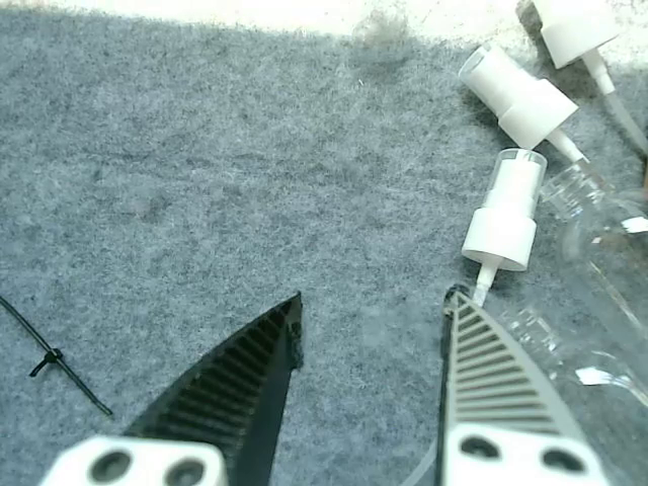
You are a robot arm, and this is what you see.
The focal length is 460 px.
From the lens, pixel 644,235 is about 17 cm away.
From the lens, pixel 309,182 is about 19 cm away.
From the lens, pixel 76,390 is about 19 cm away.
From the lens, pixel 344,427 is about 17 cm away.
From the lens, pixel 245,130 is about 19 cm away.
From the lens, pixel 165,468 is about 7 cm away.
